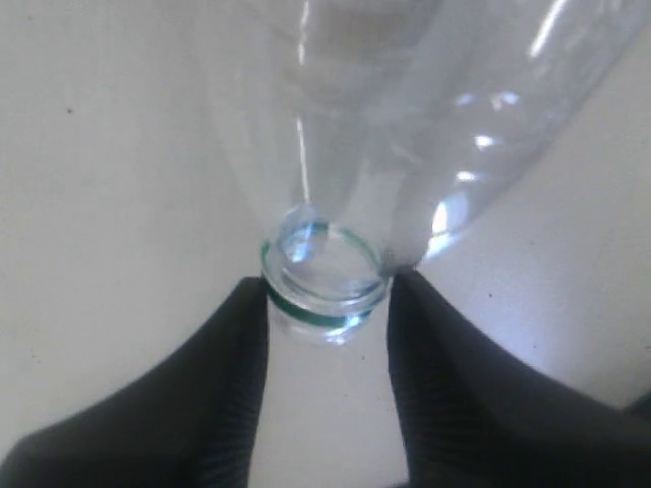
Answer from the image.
Say how much deeper the spot at pixel column 215, row 288 sits than the spot at pixel column 172, row 196.
1. 4.8 cm
2. 2.7 cm
Answer:
2
Less than 10 cm from the camera: is that where the spot at pixel column 527, row 192 is?
1. No
2. Yes
Answer:
1
Of the spot at pixel column 578, row 143 and the spot at pixel column 569, row 310, which sits deeper in the scene?
1. the spot at pixel column 569, row 310
2. the spot at pixel column 578, row 143
Answer:
1
Give the 3D distance separating the spot at pixel column 172, row 196 and the spot at pixel column 154, row 318.
1. 5.9 cm
2. 2.9 cm
Answer:
1
